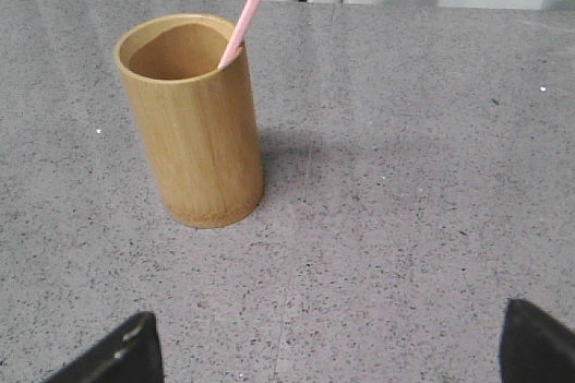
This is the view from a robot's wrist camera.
the bamboo cylinder @ (193, 110) side relative to gripper (left/right) = left
end effector advance needed to reach the bamboo cylinder @ (193, 110) (inches) = 8.4
